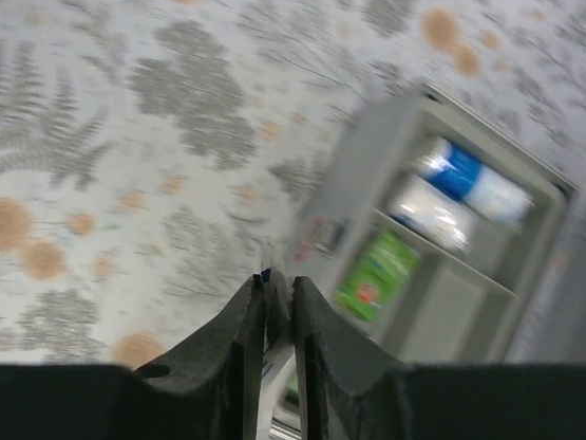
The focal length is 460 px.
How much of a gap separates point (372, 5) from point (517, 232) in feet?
0.803

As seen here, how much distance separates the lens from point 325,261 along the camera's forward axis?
0.295 meters

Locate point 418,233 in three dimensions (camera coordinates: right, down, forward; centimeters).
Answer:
(9.0, 1.0, 32.9)

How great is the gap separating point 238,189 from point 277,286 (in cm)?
25.6

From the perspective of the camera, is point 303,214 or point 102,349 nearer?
point 102,349

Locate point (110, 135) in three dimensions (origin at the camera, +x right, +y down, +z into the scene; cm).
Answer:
(-14.6, -6.7, 36.2)

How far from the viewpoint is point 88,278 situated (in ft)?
1.164

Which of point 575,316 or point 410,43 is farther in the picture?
point 410,43

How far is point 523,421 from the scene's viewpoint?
31 millimetres

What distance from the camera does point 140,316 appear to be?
1.200 ft

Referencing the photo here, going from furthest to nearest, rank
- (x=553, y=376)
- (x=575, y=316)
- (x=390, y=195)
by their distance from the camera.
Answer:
(x=575, y=316)
(x=390, y=195)
(x=553, y=376)

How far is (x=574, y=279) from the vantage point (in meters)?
0.343

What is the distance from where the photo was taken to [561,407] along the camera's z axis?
3.2 centimetres

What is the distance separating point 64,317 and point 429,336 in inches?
11.07

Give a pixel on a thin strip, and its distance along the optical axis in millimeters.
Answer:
(277, 326), 137 millimeters

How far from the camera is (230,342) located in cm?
8.8

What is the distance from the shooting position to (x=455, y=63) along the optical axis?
459 millimetres

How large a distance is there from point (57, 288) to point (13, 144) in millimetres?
115
